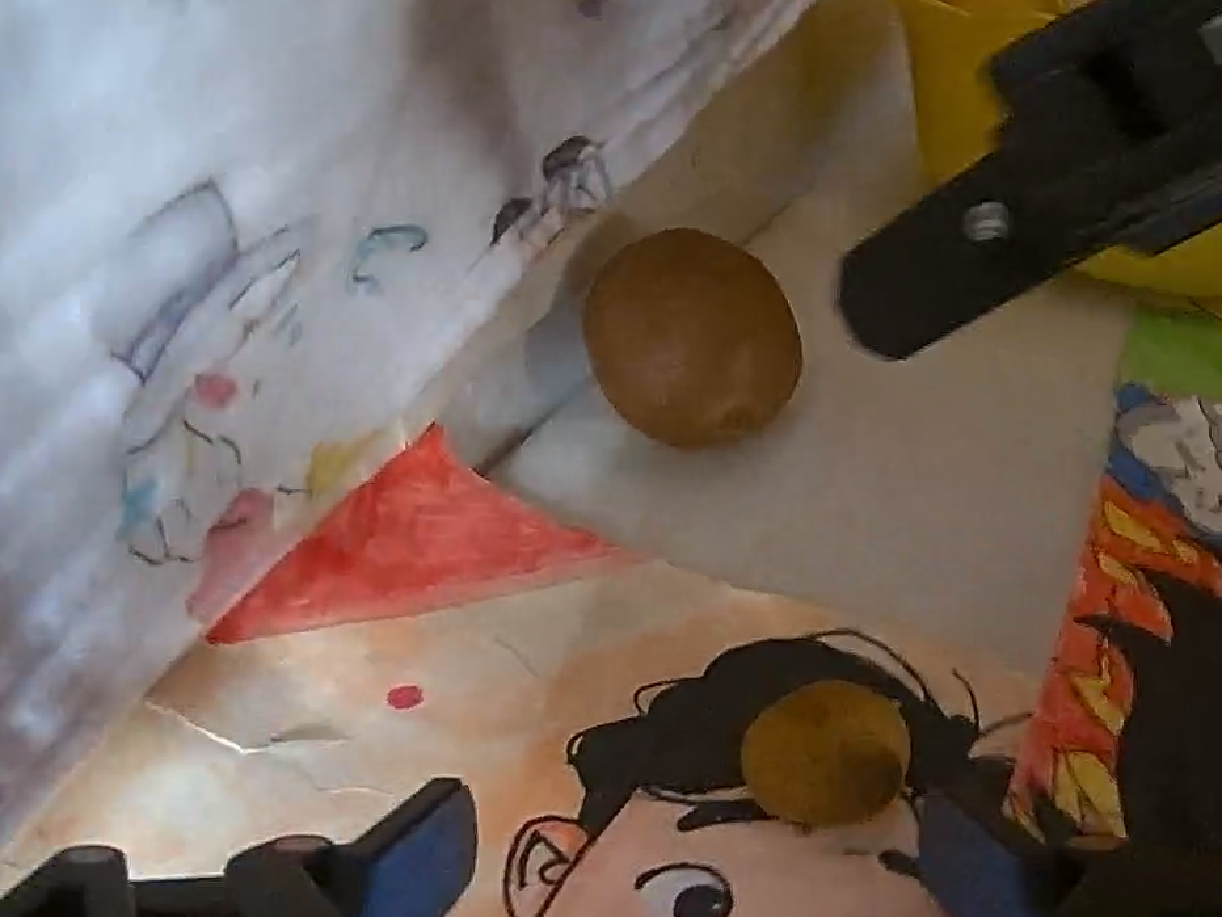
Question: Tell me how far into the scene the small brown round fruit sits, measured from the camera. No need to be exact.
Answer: About 6 inches

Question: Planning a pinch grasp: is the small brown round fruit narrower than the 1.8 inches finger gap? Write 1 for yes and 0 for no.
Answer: 1

